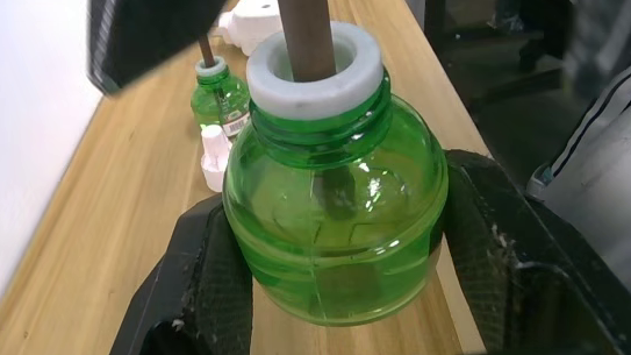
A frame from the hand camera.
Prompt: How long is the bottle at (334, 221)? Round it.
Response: Roughly 6 cm.

